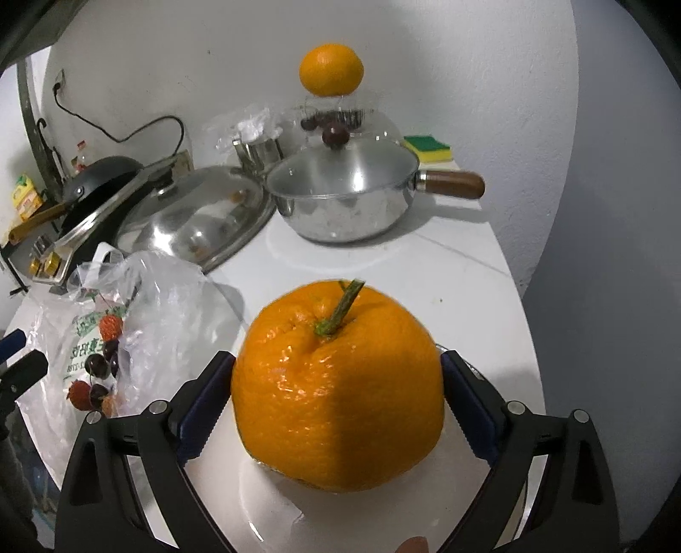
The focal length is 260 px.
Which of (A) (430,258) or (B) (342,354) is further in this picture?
(A) (430,258)

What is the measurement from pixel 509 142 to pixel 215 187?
549 millimetres

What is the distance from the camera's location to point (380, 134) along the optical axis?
0.374 metres

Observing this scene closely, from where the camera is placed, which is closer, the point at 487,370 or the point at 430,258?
the point at 487,370

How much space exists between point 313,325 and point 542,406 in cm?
16.4

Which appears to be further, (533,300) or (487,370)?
(533,300)

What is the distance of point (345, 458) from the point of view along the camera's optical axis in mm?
64

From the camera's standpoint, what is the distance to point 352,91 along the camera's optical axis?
31.2 cm

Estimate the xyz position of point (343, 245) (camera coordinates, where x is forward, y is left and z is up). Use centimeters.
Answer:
(26.5, -0.7, 3.4)

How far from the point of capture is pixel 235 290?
24.3cm

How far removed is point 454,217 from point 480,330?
153 millimetres

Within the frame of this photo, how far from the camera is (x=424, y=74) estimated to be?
354 millimetres

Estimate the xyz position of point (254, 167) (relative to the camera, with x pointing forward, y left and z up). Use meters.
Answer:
(0.444, 0.154, 0.209)

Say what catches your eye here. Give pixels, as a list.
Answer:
- white plate (273,502)

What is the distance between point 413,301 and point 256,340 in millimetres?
149

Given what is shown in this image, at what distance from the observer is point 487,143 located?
1.374ft

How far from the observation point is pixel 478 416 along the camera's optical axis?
0.219 feet

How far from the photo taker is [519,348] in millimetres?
154
